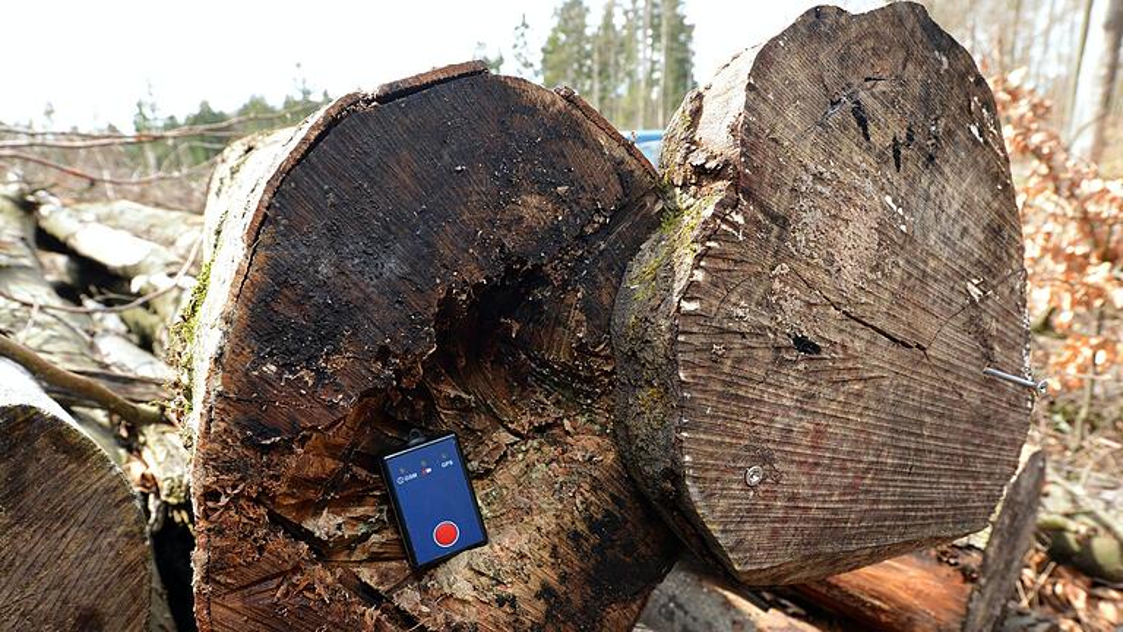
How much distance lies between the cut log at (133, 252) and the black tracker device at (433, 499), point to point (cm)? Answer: about 113.3 cm
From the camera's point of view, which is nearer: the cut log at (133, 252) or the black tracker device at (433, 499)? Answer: the black tracker device
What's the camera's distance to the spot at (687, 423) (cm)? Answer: about 54.4 cm
